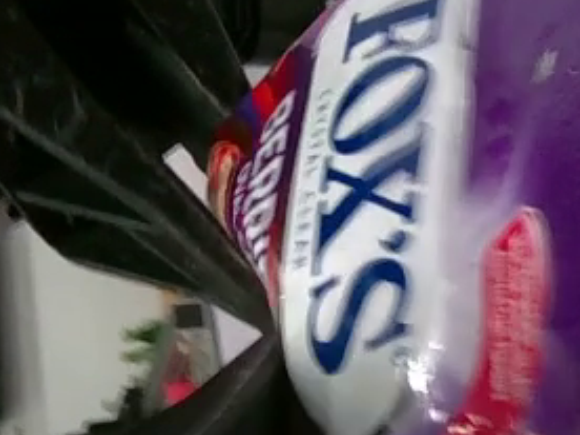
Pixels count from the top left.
Seen from the camera, of the surface at (402, 57) and the packet near (463, 219) the further one is the surface at (402, 57).
From where the picture was taken, the surface at (335, 202) is about 12.6 cm away.
The surface at (30, 396) is farther from the camera than the surface at (209, 59) by 216.5 cm.
The surface at (309, 169) has a depth from the camera of 13.7 cm.
